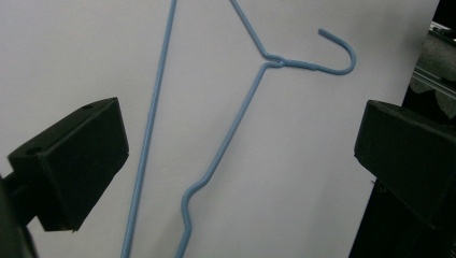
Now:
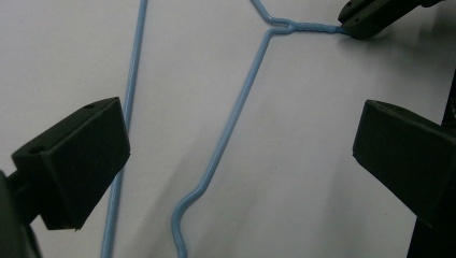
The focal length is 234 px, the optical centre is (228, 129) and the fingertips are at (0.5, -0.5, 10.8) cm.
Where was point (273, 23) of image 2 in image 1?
[268, 58]
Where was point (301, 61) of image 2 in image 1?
[289, 90]
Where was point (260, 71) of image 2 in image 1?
[256, 94]
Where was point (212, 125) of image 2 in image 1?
[217, 132]
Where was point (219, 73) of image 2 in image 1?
[225, 93]
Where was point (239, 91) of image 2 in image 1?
[239, 108]
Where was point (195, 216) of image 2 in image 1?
[199, 200]
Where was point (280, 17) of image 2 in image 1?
[274, 54]
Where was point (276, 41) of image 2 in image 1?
[270, 72]
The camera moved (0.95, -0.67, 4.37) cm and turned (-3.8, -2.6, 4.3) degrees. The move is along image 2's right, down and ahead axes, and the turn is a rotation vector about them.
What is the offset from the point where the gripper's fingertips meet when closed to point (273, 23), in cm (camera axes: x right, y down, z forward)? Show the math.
Match in image 1: (268, 58)
Lens distortion: small
With the camera's turn undone = (268, 58) rotated by (3.8, 2.6, -4.3) degrees = (274, 37)
Parallax in y = 37 − 23 = 14 px
Pixels from centre = 37 − 129 = -92 px
Depth = (focal length × move down − pixels from centre × move ahead) ÷ parallax = (234 × (-0.67) − (-92) × 4.37) ÷ 14 = (-156.78 − (-402.04)) ÷ 14 = 245.26 ÷ 14 = 17.5 cm
Right of the camera = (x − centre x) × depth ÷ focal length = (273 − 228) × 17.5 ÷ 234 = 3.4 cm
Down from the camera = (y − centre y) × depth ÷ focal length = (23 − 129) × 17.5 ÷ 234 = -7.9 cm
From the fingertips = (right, down, depth) − fingertips = (3.4, -7.9, 17.5) − (0.5, -0.5, 10.8) = (2.9, -7.4, 6.7) cm
Is that point where the fingertips would close? no
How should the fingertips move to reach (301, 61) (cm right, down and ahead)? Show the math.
Match in image 1: (289, 90)
Lens distortion: small
With the camera's turn undone = (289, 90) rotated by (3.8, 2.6, -4.3) degrees = (298, 68)
Parallax in y = 68 − 61 = 7 px, too small to triangulate
Depth by eye ≈ 17.2 cm
Right of the camera = (x − centre x) × depth ÷ focal length = (301 − 228) × 17.2 ÷ 234 = 5.4 cm
Down from the camera = (y − centre y) × depth ÷ focal length = (61 − 129) × 17.2 ÷ 234 = -5.0 cm
From the fingertips = (right, down, depth) − fingertips = (5.4, -5.0, 17.2) − (0.5, -0.5, 10.8) = (4.9, -4.5, 6.4) cm
Is that point where the fingertips would close? no
